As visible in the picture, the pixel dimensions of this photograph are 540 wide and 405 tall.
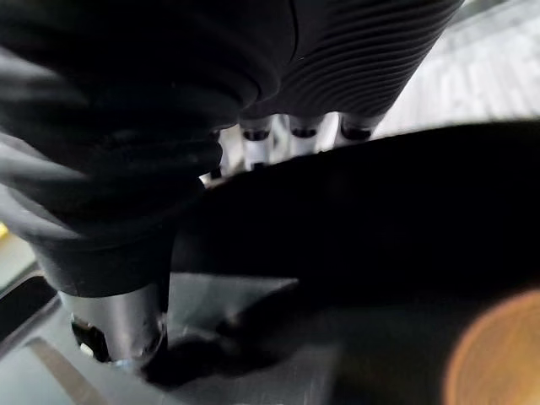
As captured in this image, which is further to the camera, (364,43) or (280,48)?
(364,43)

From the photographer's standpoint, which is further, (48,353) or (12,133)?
(48,353)

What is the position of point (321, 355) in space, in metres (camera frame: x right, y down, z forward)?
(0.019, 0.046, 0.081)

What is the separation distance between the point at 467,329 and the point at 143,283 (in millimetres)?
98

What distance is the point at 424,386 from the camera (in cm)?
6.9

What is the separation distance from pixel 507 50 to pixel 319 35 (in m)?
1.404

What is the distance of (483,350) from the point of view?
71 millimetres

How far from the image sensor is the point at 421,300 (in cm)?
8.6

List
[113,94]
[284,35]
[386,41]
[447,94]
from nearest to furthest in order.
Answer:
[113,94] → [284,35] → [386,41] → [447,94]

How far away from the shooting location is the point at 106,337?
74 millimetres

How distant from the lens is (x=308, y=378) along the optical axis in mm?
78

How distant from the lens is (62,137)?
45mm

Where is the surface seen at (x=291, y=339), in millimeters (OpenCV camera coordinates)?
(10, 45, 89)

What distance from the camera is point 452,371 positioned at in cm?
6.9

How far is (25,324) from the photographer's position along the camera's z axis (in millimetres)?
164

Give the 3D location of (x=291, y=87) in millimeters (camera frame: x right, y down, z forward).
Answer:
(14, -61, 122)

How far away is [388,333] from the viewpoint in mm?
82

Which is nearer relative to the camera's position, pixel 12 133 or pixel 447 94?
pixel 12 133

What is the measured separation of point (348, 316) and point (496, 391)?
1.65 inches

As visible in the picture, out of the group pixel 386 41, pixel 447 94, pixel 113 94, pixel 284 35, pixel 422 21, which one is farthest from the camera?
pixel 447 94

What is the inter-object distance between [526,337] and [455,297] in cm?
2.0

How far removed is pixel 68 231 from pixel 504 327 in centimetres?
12.0

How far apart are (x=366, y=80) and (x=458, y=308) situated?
0.107 meters
